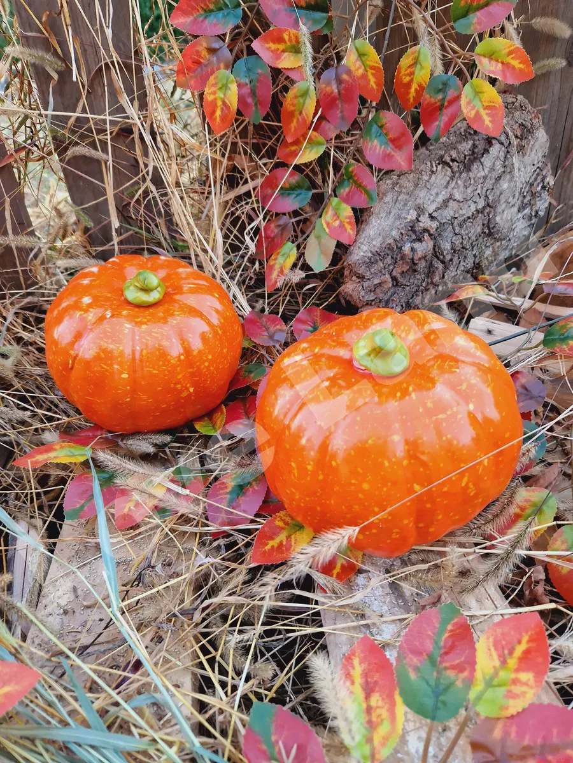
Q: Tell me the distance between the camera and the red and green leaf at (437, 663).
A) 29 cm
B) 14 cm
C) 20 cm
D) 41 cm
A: D
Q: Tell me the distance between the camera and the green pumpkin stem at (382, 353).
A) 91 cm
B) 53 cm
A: B
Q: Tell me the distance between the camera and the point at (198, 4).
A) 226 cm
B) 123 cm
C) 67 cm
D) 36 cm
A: C
